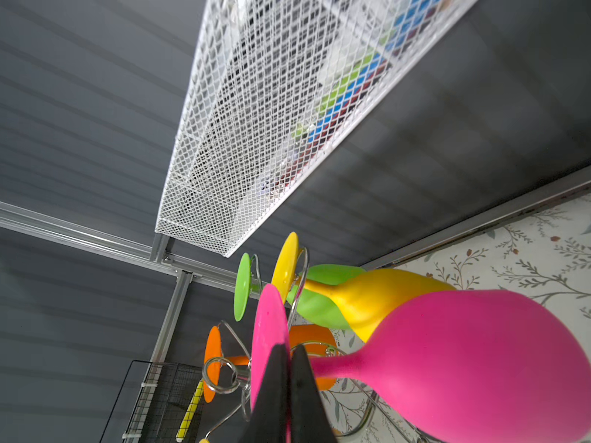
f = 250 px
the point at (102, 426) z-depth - 54.4 cm.
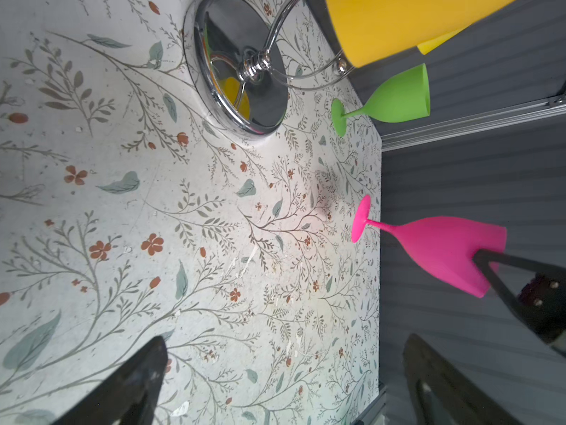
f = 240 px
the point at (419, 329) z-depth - 67.1 cm.
